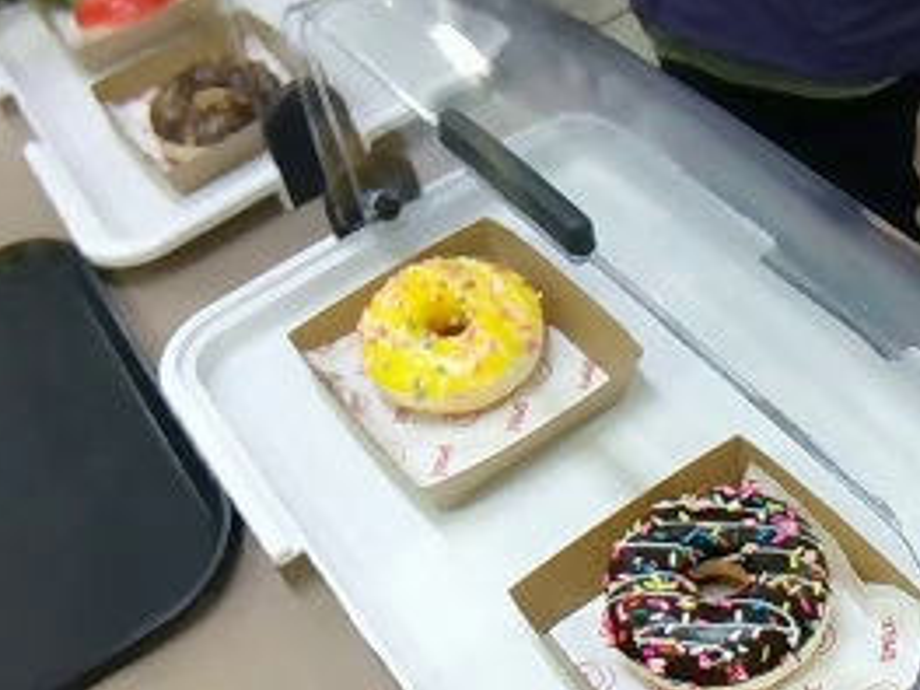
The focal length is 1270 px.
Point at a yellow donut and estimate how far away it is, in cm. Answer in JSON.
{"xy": [453, 330], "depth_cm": 64.1}
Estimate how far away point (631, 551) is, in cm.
52.6
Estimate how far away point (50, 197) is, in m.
0.780
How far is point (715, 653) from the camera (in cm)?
49.5
